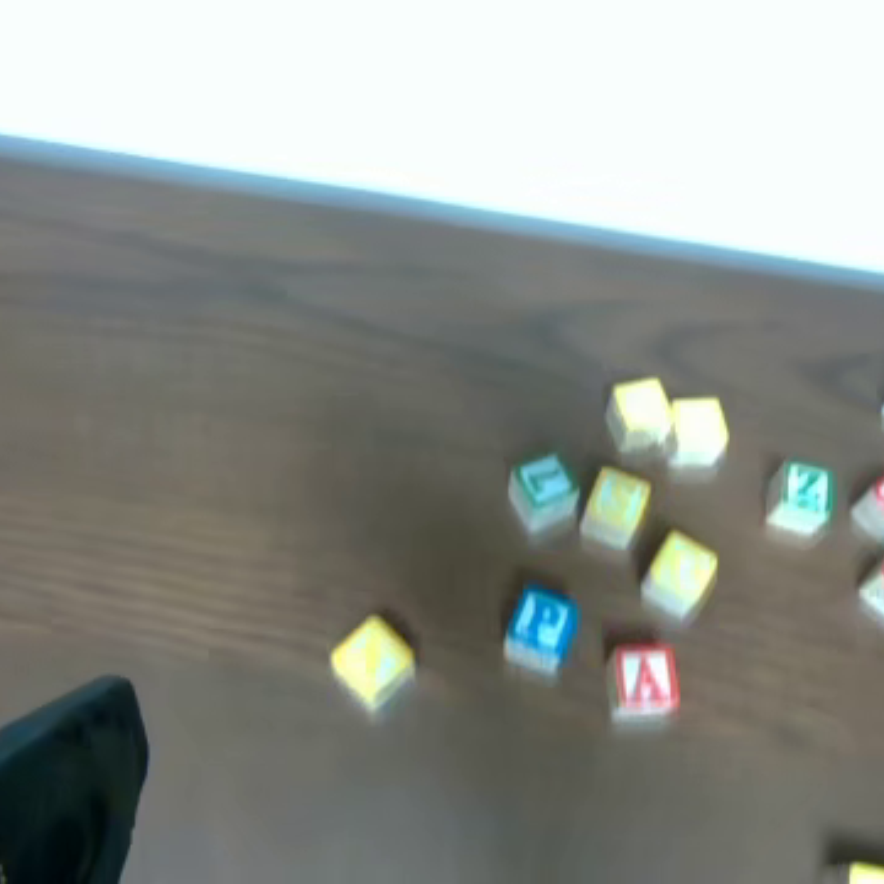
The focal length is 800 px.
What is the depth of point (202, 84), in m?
0.534
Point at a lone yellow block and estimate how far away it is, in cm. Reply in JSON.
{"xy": [372, 661], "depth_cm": 38.9}
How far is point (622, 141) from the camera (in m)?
0.530
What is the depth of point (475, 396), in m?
0.507
